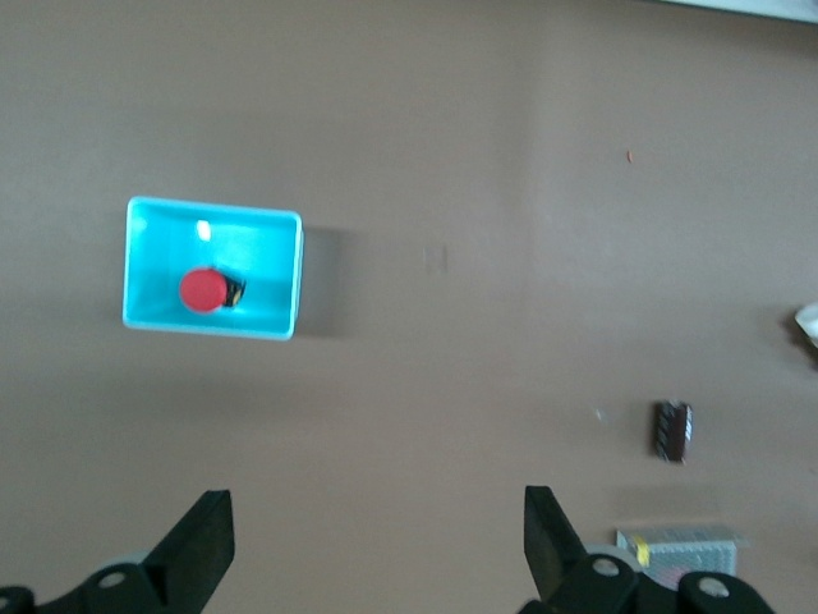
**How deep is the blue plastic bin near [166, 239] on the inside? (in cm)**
about 6.7 centimetres

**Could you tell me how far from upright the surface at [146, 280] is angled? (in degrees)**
about 5 deg

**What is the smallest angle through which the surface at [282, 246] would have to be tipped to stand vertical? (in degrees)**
about 88 deg

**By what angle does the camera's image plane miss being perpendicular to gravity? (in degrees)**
about 7 deg

